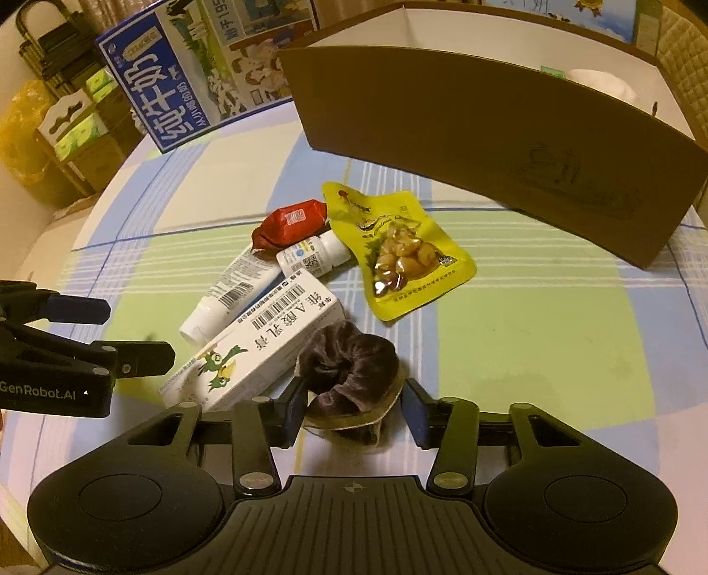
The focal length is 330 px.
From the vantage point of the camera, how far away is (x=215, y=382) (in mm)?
178

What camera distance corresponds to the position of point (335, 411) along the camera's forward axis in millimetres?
144

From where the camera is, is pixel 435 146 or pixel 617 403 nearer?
pixel 617 403

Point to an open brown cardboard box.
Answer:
(487, 146)

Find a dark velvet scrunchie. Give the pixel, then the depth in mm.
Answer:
[350,363], 145 mm

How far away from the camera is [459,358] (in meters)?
0.187

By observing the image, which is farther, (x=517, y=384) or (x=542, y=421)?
(x=517, y=384)

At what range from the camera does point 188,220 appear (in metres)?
0.309

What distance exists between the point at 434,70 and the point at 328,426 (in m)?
0.221

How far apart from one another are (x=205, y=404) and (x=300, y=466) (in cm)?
6.5

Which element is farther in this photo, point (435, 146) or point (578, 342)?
point (435, 146)

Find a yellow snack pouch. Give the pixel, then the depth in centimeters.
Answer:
(398, 252), 21.2 centimeters

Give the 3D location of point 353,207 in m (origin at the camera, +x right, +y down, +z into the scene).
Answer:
(0.000, -0.072, 0.234)

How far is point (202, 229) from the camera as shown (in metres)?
0.295

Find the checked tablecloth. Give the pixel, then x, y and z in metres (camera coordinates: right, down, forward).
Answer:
[531,319], at (0.113, 0.008, 0.189)

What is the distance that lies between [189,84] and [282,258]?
1.105 ft

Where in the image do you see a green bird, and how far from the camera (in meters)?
(216, 360), 0.185 meters

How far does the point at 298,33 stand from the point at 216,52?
108mm

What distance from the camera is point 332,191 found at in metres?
0.225

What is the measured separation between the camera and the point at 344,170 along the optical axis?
11.57 inches

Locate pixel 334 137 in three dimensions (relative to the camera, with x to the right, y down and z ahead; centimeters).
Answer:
(-1.8, -16.2, 28.9)

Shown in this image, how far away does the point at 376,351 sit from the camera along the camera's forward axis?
0.143 metres
